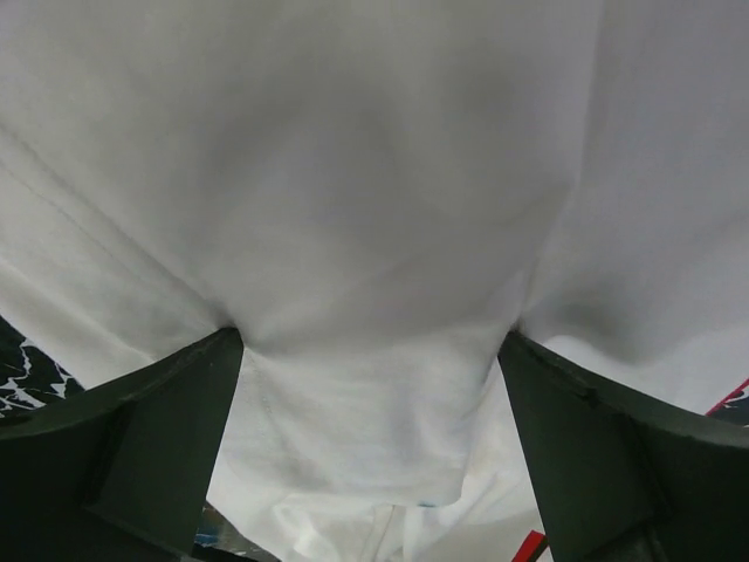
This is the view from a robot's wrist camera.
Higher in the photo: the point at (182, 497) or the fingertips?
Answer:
the fingertips
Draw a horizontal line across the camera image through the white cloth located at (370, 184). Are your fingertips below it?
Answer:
yes
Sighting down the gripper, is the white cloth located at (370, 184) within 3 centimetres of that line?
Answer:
no
